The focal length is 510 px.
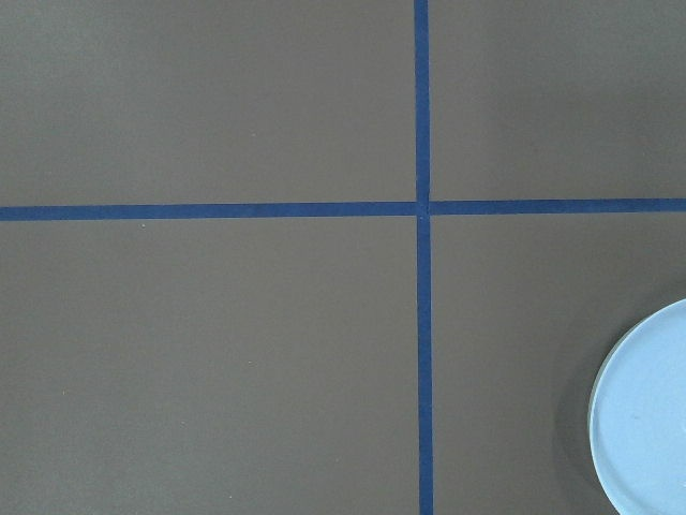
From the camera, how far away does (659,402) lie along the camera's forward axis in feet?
1.19

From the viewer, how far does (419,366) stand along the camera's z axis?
1.177 ft

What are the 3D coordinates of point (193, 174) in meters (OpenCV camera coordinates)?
(-0.102, -0.064, 0.349)

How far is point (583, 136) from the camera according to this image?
351mm

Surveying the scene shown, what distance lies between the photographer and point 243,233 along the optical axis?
352mm

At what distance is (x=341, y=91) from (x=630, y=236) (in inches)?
8.93

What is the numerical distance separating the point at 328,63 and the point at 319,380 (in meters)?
0.22

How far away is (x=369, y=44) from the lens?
346mm

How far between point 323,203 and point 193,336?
0.13 metres

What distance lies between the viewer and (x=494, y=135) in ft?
1.15

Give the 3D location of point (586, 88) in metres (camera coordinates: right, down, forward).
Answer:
(0.170, -0.124, 0.349)

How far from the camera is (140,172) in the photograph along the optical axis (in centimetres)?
34.8

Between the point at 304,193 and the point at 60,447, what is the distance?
0.25 metres

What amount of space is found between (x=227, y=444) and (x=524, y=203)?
27.0 centimetres

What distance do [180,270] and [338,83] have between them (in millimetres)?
170

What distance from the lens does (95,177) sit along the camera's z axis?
1.142 feet

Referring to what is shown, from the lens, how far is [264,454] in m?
0.36

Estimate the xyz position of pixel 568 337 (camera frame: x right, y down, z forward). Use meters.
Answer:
(0.161, 0.050, 0.359)
